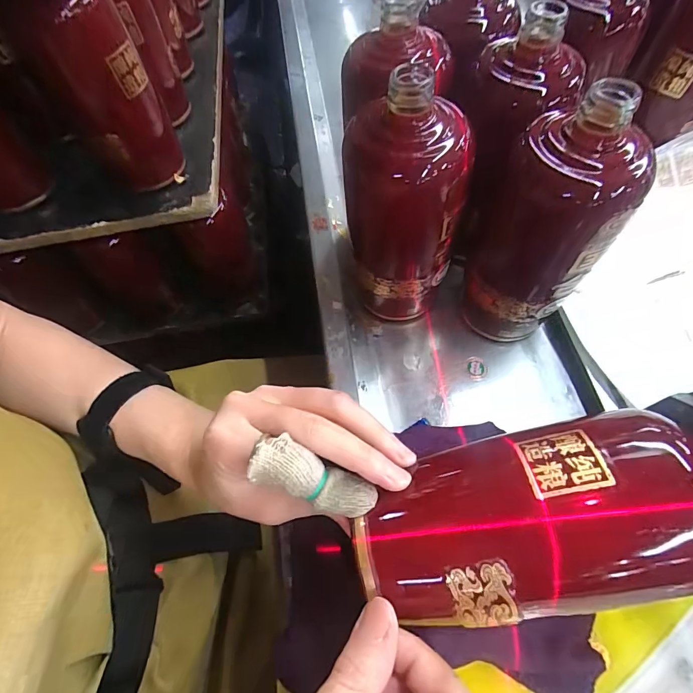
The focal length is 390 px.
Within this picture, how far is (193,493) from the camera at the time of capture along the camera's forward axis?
1.089 feet

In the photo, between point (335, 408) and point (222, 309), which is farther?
point (222, 309)

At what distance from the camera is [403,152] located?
222mm

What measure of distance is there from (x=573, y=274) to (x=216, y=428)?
23.9cm

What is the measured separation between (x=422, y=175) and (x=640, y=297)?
280 mm

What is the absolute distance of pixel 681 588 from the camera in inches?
6.69

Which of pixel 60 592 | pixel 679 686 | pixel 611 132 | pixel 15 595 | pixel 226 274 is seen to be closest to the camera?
pixel 15 595

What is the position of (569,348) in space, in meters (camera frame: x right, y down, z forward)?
(0.200, 0.002, 0.349)

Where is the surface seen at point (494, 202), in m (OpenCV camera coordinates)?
(0.106, -0.103, 0.280)

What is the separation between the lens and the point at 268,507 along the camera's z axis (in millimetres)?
221

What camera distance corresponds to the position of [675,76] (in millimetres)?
362

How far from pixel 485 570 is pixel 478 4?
38.5 cm

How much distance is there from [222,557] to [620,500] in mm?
306

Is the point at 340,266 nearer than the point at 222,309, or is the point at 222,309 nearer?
the point at 340,266

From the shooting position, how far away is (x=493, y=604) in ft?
0.554

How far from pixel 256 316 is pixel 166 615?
393 millimetres

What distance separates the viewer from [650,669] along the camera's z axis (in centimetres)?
23.0

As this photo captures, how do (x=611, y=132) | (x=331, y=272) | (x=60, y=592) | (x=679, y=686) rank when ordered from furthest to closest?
(x=331, y=272) > (x=679, y=686) > (x=611, y=132) > (x=60, y=592)

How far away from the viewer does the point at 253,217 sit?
68.4cm

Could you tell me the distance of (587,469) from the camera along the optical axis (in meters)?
0.170

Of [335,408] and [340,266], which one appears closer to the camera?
[335,408]

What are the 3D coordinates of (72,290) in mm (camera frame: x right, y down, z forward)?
(-358, -74, 509)

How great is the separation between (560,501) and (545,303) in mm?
162
